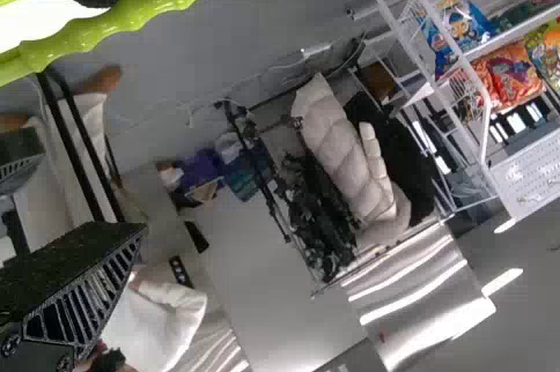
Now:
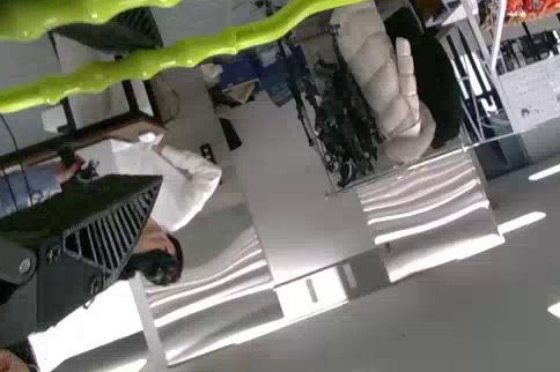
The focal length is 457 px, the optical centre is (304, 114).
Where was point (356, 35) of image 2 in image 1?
[320, 124]
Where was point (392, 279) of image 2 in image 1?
[390, 370]
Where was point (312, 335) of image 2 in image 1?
out of view
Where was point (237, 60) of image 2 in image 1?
[196, 160]
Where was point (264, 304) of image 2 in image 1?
out of view
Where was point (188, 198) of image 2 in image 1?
[172, 335]
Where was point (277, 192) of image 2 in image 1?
[253, 292]
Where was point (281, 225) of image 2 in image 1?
[262, 329]
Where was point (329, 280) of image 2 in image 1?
out of view
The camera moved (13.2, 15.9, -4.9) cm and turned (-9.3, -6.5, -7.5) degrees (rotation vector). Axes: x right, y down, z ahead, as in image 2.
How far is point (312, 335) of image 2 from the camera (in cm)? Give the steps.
Same point in image 1: out of view, so can't triangulate
Depth ~ 399.4 cm
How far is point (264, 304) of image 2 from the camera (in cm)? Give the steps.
Same point in image 1: out of view, so can't triangulate
Depth ~ 369.3 cm
